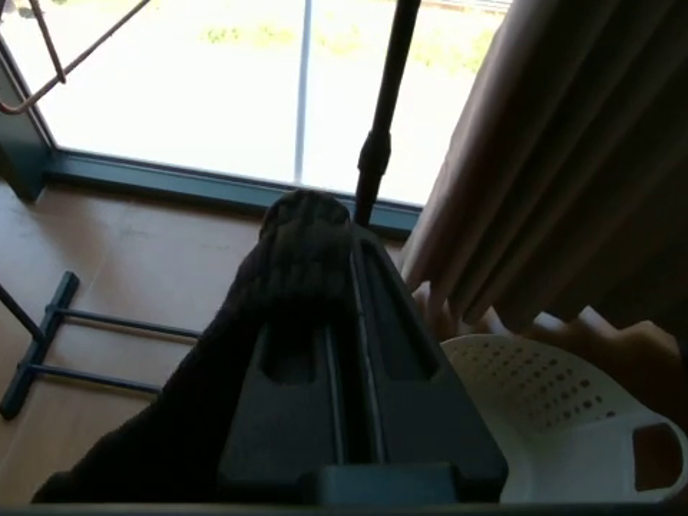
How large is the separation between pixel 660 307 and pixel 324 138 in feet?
3.317

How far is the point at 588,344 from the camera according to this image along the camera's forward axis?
137.0 cm

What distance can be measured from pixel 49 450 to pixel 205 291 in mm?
541

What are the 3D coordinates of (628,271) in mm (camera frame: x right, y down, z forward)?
(646, 31, 1123)

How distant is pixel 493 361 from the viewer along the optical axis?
1.053 meters

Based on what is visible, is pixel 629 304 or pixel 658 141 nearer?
pixel 658 141

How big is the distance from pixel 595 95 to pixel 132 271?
118.4 cm

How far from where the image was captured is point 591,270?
1124mm

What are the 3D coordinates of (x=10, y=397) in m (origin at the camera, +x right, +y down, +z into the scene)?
(-0.799, 0.336, 1.030)

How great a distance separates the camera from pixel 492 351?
1.027 m

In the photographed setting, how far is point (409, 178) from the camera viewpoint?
154.0cm

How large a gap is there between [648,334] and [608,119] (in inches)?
33.21

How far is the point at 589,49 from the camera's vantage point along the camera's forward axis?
74.4 cm

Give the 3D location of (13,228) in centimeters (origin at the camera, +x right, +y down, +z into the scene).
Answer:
(-102.0, -9.1, 133.1)

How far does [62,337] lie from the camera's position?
45.76 inches

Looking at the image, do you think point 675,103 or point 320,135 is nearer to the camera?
point 675,103

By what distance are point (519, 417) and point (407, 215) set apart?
2.225ft

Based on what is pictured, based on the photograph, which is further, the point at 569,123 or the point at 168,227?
the point at 168,227

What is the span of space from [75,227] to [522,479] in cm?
140.7

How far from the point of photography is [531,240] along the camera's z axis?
1044mm

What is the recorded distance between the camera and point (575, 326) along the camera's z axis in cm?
139.0
